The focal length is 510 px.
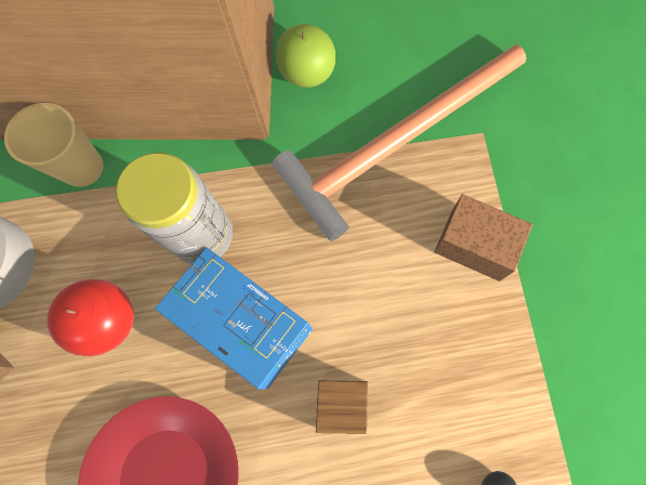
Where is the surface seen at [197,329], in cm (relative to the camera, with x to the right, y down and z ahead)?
(-11.6, 8.1, 49.3)

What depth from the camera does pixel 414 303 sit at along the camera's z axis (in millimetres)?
552

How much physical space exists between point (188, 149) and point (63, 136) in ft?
0.426

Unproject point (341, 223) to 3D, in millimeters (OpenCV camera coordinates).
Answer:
(21, -20, 554)

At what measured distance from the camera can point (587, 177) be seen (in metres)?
0.580

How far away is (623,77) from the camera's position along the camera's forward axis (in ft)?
2.008

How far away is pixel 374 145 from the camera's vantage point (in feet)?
1.888

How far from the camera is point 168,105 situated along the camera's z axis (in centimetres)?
54.3

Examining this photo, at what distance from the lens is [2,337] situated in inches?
22.29

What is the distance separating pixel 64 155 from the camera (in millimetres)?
529

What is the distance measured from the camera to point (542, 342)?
21.01 inches

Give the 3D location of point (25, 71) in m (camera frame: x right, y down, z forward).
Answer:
(-0.267, -0.154, 0.494)

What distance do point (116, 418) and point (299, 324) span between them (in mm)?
203

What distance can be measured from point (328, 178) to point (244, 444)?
0.949 feet

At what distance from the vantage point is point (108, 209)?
59.8 centimetres
